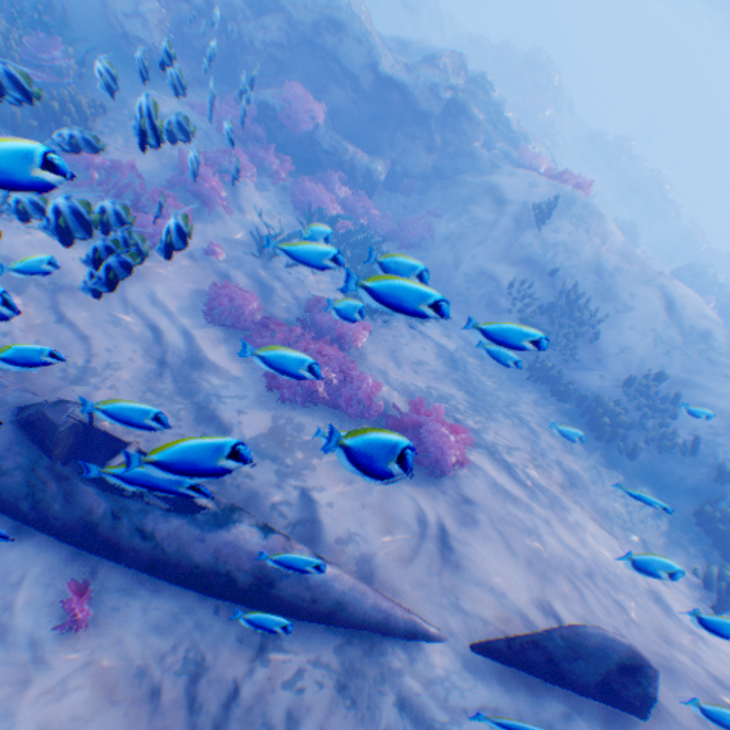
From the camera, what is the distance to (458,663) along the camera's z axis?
5087 millimetres

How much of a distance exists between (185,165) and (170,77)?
3.83m

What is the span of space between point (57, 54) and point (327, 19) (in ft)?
23.9

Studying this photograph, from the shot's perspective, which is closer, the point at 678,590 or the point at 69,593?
the point at 69,593

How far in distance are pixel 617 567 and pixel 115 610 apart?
7036mm

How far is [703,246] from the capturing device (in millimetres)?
31401

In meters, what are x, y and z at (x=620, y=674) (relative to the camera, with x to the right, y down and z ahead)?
(2.55, 3.09, 4.81)

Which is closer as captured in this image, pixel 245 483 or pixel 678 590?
pixel 245 483

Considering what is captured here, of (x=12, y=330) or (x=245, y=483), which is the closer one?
(x=245, y=483)

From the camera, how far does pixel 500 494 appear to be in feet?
25.4

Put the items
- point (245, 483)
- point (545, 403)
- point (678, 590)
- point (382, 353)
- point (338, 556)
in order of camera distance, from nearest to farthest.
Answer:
1. point (338, 556)
2. point (245, 483)
3. point (678, 590)
4. point (382, 353)
5. point (545, 403)

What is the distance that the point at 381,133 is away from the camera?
15.3 meters

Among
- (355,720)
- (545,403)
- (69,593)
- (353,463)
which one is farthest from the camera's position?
(545,403)

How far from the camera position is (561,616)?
5881mm

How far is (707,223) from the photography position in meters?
47.5

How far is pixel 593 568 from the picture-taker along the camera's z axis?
282 inches

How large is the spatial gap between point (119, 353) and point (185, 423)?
1777 mm

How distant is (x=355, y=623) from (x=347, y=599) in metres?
0.28

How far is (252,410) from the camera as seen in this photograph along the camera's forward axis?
25.9ft

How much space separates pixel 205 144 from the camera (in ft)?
40.4

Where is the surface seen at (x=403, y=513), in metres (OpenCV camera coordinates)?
(0.54, 2.08, 6.79)

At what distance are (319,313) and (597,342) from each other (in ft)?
25.2

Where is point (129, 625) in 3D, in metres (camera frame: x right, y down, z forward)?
(-2.44, 2.69, 5.02)
